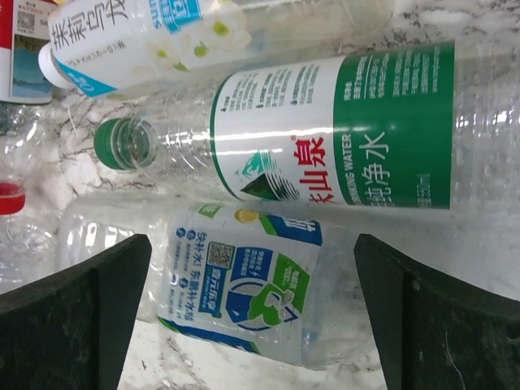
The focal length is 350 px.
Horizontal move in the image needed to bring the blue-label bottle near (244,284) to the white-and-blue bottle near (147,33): left.
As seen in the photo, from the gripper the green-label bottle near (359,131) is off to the right.
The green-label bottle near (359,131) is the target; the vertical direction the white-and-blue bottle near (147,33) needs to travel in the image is down.
